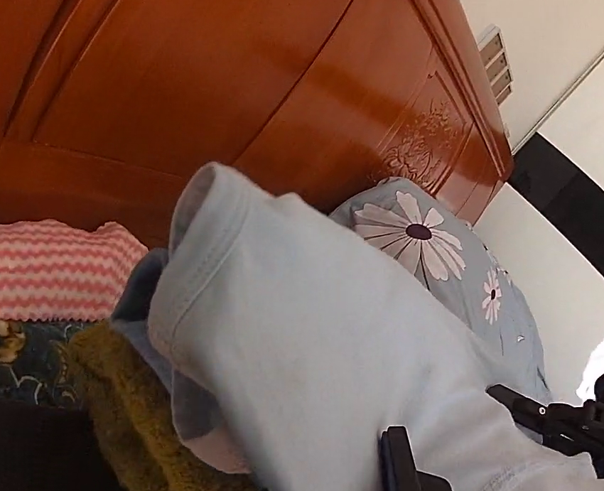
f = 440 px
I need the actual distance from the point at column 511, row 321 to the point at column 541, row 33, not the on-screen one. Give it in centimetres. 99.9 centimeters
What depth does the camera see the point at column 511, row 321 at? Give it in centimetres. 106.6 centimeters
How far would I have to move to get from the point at column 22, row 52 to the point at column 354, row 60 in a straight line? Give it in centimetres. 44.8 centimeters
